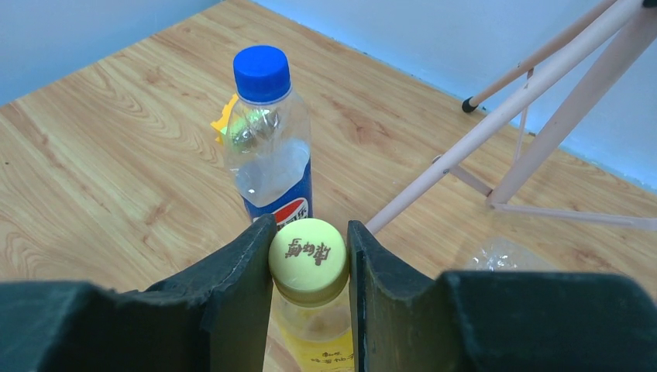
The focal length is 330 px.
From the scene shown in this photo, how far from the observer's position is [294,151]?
227 millimetres

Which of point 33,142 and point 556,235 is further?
point 33,142

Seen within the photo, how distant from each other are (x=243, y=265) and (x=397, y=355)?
0.049 m

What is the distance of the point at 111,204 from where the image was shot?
0.386 metres

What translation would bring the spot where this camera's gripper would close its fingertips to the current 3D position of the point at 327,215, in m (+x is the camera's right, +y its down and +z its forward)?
(0.008, 0.019, 0.239)

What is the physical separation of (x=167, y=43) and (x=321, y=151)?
14.33 inches

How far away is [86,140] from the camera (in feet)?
1.449

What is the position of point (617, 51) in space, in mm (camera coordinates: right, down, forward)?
(188, -85, 212)

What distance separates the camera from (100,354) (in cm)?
4.0

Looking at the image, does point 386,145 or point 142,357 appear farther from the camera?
point 386,145

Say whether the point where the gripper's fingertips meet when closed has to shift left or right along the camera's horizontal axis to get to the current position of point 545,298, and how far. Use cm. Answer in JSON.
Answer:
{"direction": "right", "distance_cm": 2.8}

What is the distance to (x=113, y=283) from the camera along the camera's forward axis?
0.333m

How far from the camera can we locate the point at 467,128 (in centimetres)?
48.2

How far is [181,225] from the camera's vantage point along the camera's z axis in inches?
14.68

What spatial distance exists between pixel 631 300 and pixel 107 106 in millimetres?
582

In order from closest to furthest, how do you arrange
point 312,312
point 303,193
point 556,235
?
point 312,312, point 303,193, point 556,235

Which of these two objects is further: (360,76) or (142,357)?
(360,76)

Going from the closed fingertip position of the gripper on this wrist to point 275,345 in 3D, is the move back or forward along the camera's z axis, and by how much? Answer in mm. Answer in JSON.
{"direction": "forward", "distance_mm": 156}

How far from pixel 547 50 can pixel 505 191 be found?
13.8 cm

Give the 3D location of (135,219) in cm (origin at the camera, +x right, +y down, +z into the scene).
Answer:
(-21.5, 4.0, 37.6)

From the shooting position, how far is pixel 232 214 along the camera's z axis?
0.384 m

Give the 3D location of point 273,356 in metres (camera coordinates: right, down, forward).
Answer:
(-0.046, 0.156, 0.299)

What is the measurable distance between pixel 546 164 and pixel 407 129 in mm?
192

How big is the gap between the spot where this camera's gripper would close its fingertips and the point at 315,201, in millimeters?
250

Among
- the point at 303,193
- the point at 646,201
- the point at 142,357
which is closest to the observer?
the point at 142,357

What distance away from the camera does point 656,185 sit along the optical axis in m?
0.439

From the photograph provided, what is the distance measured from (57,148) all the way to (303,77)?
35.5 centimetres
